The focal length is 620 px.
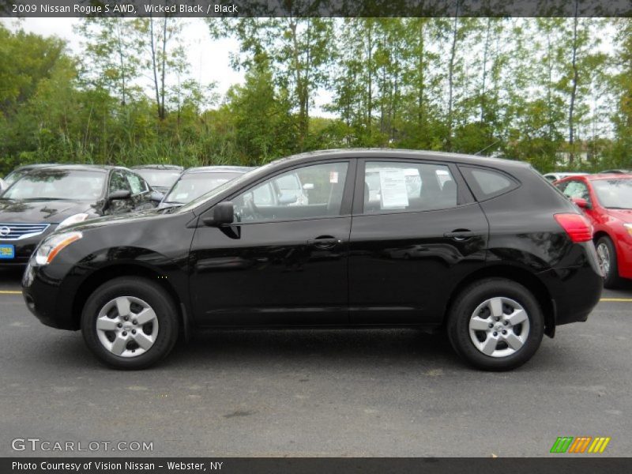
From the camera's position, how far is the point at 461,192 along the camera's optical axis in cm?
496

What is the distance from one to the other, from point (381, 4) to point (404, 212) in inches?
949

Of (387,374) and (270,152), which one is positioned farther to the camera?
(270,152)

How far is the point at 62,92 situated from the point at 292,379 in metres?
24.9

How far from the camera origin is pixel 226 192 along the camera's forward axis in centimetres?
491

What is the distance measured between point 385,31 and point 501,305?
24.4 meters

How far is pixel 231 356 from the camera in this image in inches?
206

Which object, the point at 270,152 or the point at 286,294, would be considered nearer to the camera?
the point at 286,294

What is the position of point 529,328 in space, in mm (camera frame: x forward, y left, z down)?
(4805, -1663, 710)

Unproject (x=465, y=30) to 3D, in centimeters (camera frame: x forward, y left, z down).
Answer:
(2767, -671, -926)

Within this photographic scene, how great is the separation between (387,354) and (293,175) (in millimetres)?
1748

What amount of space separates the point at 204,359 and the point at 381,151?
227 cm

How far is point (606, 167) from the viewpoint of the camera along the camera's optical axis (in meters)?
28.3

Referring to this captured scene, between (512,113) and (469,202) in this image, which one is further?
(512,113)

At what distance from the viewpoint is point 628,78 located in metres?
26.6

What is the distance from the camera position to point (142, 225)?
4.80 meters

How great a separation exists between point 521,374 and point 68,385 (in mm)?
3433

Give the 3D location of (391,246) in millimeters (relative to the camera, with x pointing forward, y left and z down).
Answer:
(4785, -585, 77)

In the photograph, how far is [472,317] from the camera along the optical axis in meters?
4.81

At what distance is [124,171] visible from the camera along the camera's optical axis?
36.6 feet

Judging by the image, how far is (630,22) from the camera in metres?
26.6
